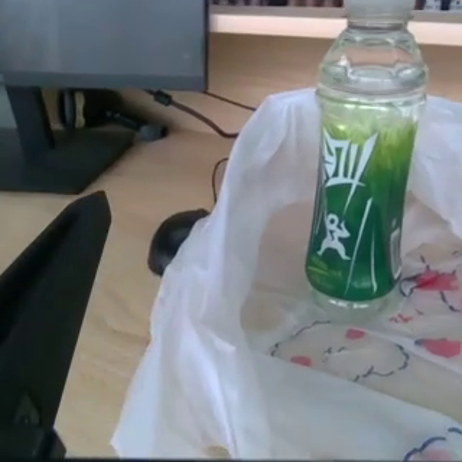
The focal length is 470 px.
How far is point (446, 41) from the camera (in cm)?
43.0
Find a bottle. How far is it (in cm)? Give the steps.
Location: (371, 70)
Edges: (321, 137), (413, 144)
Size in the image = sqrt((413 - 321)**2 + (144 - 137)**2) = 92 px
True size ~ 5.5 cm
Distance = focal length * true size / size in the image = 470 * 5.5 / 92 = 28.1 cm
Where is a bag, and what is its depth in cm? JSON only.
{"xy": [442, 394], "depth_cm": 28.2}
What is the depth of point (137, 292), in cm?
38.1
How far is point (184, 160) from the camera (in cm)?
61.5
